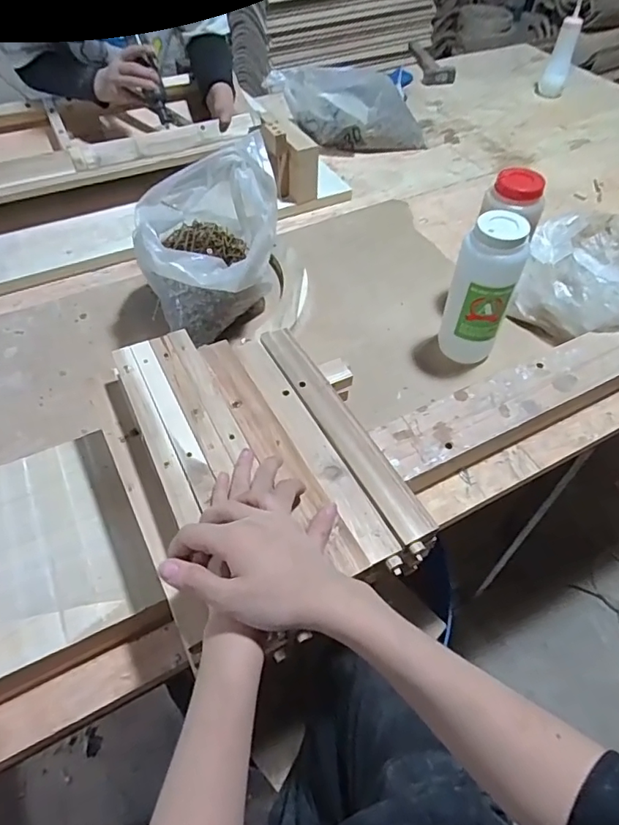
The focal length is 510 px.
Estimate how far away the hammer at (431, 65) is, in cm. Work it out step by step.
Opposite edges: (408, 48), (454, 80)
Actual size across the view ≈ 16.5 cm
Apparent size = √((454 − 408)² + (80 − 48)²) = 56 px
Distance = focal length × actual size / apparent size = 510 × 16.5 / 56 = 150.3 cm
